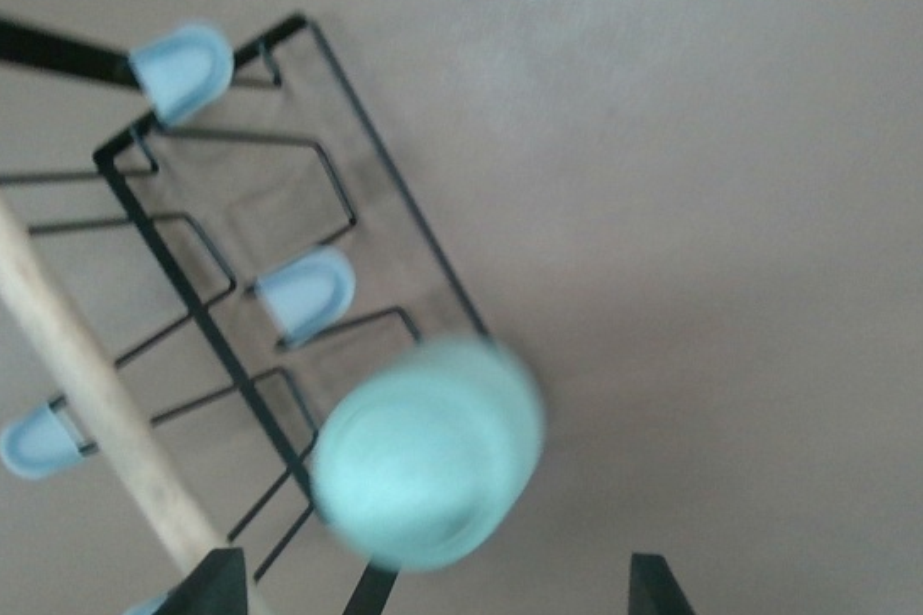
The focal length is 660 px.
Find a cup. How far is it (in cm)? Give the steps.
Position in the image: (431, 453)
Edges: (374, 376), (490, 532)
Size in the image = √((490 − 374)² + (532 − 376)²) = 194 px
Physical size ≈ 7.0 cm
Depth = focal length × physical size ÷ size in the image = 660 × 7.0 ÷ 194 = 23.8 cm
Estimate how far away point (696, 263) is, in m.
0.31
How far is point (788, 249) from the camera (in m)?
0.31
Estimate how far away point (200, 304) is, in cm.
34.2
